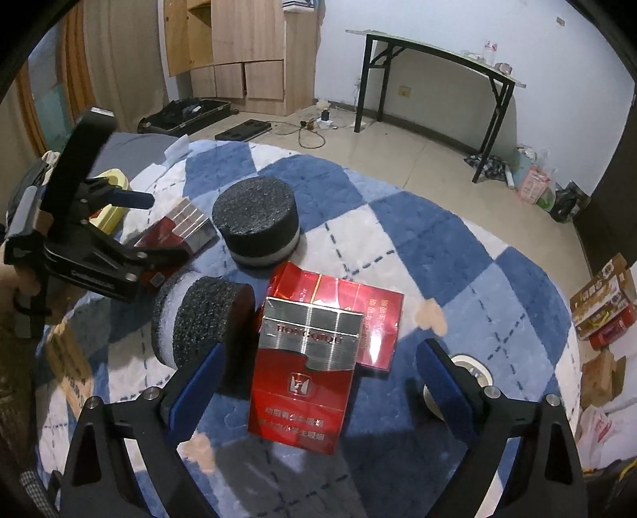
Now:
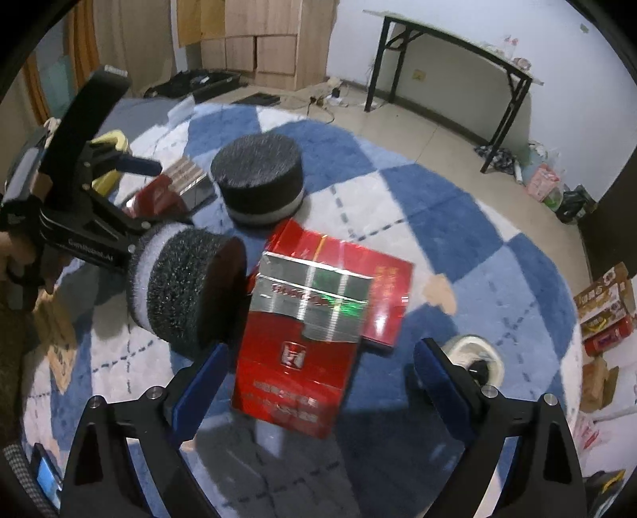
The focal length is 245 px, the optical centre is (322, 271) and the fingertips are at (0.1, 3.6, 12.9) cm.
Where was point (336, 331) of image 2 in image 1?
[334, 361]
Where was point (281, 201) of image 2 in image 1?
[279, 243]
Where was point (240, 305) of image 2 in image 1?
[250, 344]
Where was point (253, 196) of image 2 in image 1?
[253, 241]
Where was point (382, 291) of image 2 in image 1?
[375, 322]
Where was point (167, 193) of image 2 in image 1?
[172, 236]
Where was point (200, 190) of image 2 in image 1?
[203, 232]
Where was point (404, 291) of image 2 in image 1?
[395, 320]
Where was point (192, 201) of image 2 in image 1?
[196, 244]
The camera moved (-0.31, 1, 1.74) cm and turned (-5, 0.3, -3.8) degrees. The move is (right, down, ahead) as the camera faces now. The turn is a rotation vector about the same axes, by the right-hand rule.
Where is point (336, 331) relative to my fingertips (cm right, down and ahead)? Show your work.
Match in image 1: (334, 361)
Lens distortion: small
Without the rotation = (334, 361) rotated by (5, -0.3, 3.8) degrees = (327, 338)
Parallax in x = 327 - 336 = -9 px, too small to triangulate
Estimated depth: about 11.0 cm
Right of the camera = (x - centre x) * depth / focal length = (336 - 322) * 11.0 / 245 = 0.6 cm
Down from the camera = (y - centre y) * depth / focal length = (331 - 271) * 11.0 / 245 = 2.7 cm
From the fingertips = (right, down, depth) - fingertips = (0.6, 2.7, 11.0) - (0.1, 3.6, 12.9) = (0.5, -0.9, -1.9) cm
Would closing now pinch that exact spot? maybe
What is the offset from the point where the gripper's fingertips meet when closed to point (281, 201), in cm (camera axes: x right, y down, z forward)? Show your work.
Match in image 1: (279, 243)
Lens distortion: too large to triangulate
Estimated depth: about 16.8 cm
Right of the camera: about -2.9 cm
Down from the camera: about -5.0 cm
From the fingertips = (right, down, depth) - fingertips = (-2.9, -5.0, 16.8) - (0.1, 3.6, 12.9) = (-3.0, -8.6, 3.9) cm
Would closing now pinch that exact spot? no
